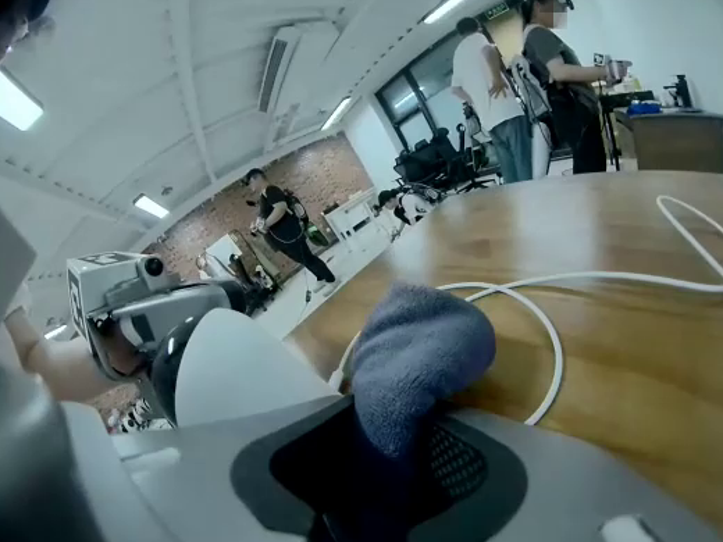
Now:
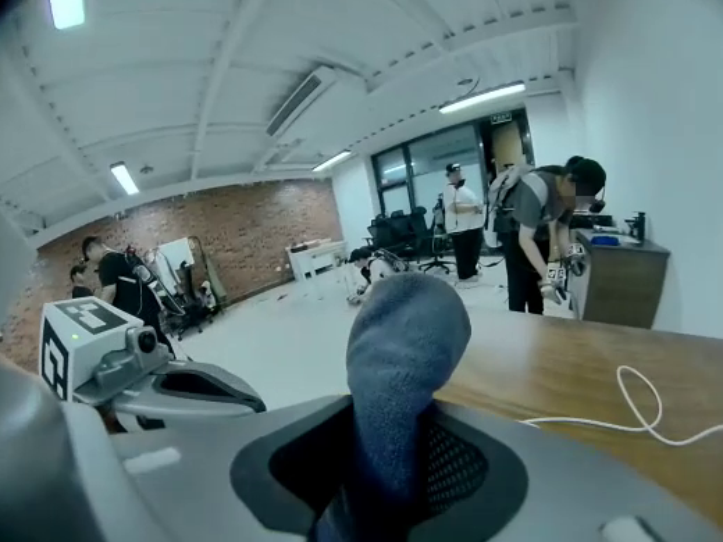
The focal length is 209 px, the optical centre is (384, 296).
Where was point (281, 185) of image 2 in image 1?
[297, 155]
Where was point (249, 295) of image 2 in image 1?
[300, 266]
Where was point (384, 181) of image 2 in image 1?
[397, 115]
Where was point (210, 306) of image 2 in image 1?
[268, 286]
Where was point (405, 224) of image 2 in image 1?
[432, 153]
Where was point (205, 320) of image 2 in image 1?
[267, 299]
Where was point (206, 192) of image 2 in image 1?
[230, 188]
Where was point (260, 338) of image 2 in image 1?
[316, 300]
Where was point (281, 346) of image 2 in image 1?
hidden
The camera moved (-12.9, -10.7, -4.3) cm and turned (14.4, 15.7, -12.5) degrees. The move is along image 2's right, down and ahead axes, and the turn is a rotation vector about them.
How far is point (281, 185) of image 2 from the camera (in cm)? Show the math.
In image 1: (297, 155)
Lens distortion: too large to triangulate
Depth: about 445.1 cm
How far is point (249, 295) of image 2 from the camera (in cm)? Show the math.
In image 1: (300, 266)
Lens distortion: too large to triangulate
Depth: about 418.0 cm
